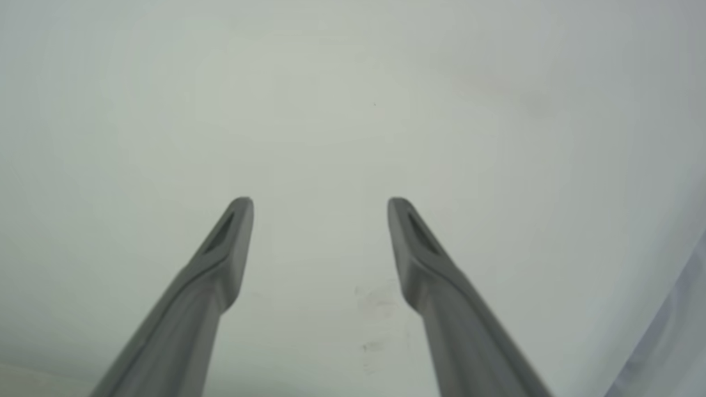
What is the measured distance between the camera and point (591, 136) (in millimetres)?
531

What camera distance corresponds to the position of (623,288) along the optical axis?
24.11 inches

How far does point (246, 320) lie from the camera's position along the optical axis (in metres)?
0.500

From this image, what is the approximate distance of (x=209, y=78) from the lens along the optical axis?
404 millimetres

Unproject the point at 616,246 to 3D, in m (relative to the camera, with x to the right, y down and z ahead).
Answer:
(0.427, 0.078, 0.589)

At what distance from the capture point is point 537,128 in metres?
0.511

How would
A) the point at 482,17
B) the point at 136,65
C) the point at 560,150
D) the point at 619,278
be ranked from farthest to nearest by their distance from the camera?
the point at 619,278
the point at 560,150
the point at 482,17
the point at 136,65

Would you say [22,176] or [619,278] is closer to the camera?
[22,176]

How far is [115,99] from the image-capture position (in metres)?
0.387

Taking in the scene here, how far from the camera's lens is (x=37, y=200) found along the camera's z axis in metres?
0.396

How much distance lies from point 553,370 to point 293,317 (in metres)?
0.481

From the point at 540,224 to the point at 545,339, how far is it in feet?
0.708

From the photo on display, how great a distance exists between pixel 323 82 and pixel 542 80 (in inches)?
12.19

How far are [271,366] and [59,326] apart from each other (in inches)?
12.49

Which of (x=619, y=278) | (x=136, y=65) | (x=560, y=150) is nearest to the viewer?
(x=136, y=65)

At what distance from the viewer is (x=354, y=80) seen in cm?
44.1

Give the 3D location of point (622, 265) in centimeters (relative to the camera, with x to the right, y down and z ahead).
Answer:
(44.2, 10.9, 59.7)

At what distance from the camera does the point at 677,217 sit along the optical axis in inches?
21.79

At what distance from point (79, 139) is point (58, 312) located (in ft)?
0.837

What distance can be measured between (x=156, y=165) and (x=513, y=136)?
0.496 metres

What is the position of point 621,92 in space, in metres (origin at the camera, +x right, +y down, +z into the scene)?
(0.393, -0.156, 0.523)

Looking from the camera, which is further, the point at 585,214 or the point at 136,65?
the point at 585,214
